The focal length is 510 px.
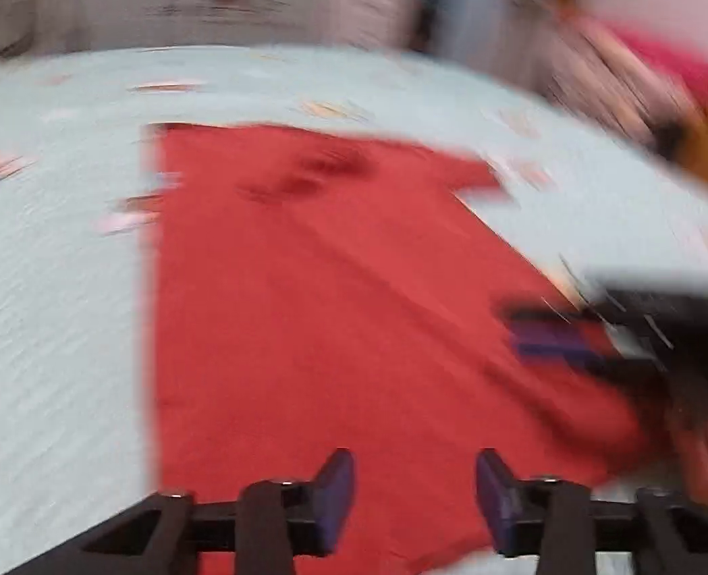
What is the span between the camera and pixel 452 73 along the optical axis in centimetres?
152.8

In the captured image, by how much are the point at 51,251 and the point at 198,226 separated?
0.441ft

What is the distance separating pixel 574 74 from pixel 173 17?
182.4 cm

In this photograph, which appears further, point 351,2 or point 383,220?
point 351,2

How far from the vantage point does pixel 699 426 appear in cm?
22.5

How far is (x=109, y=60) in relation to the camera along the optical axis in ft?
3.749

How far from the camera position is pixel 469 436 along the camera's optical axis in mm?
268

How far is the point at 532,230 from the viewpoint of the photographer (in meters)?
0.545

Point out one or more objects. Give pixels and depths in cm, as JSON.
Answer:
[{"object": "mint quilted bed", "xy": [17, 284], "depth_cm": 32.9}, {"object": "red T-shirt", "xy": [322, 297], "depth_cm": 36.0}]

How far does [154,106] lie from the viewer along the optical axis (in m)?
0.772

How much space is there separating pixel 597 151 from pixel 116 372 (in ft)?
3.463

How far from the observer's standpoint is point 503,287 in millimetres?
407

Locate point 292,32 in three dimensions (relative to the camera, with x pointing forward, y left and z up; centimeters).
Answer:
(231.5, 34.0, 129.9)

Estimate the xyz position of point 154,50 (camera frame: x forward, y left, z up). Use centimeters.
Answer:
(127.3, 59.3, 69.5)

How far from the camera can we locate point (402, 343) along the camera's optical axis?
329 mm

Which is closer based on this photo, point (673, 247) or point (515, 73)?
point (673, 247)

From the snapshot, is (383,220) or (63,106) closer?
(383,220)

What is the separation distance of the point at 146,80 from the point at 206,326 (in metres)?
0.848
